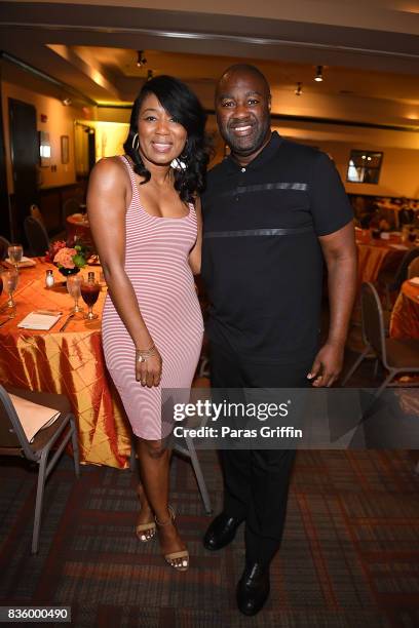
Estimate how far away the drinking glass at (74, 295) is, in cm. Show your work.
Endpoints: (73, 275), (75, 313)
Real size ≈ 20.6 cm
Size in the image = sqrt((75 - 73)^2 + (313 - 275)^2) = 38 px
Focal length ≈ 440 px
Depth = focal length * real size / size in the image = 440 * 20.6 / 38 = 238.5 cm
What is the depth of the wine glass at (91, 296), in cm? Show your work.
Endpoints: (90, 271), (90, 320)
Real size ≈ 25.1 cm
Size in the image = 320 - 271 = 49 px
Depth = focal length * real size / size in the image = 440 * 25.1 / 49 = 225.4 cm
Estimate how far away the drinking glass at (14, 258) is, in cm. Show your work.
Endpoints: (15, 244), (15, 269)
Real size ≈ 17.2 cm
Size in the image = 269 - 244 = 25 px
Depth = focal length * real size / size in the image = 440 * 17.2 / 25 = 302.7 cm
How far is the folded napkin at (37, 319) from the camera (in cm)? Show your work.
Endpoints: (18, 326), (61, 312)
Real size ≈ 23.5 cm
Size in the image = sqrt((61 - 18)^2 + (326 - 312)^2) = 45 px
Depth = focal length * real size / size in the image = 440 * 23.5 / 45 = 229.8 cm
